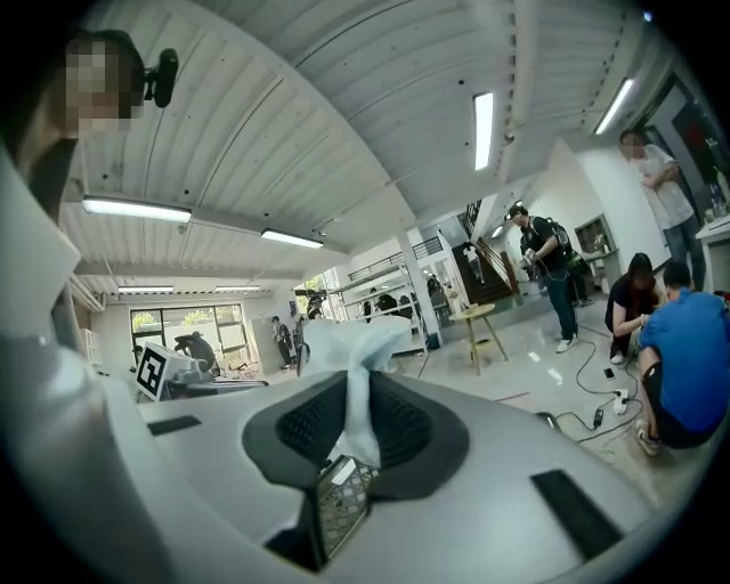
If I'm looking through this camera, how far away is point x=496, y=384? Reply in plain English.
1.33 m, roughly.
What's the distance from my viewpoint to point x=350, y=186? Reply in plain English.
Depth: 2.29 m.
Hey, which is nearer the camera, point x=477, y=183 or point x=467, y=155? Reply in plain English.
Point x=467, y=155.
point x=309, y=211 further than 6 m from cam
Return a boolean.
False
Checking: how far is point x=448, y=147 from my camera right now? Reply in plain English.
I'd estimate 1.84 m.
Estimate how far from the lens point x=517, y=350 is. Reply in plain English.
Roughly 1.74 m.
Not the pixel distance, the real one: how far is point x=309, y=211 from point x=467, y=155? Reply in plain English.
Roughly 2.64 m in a straight line.
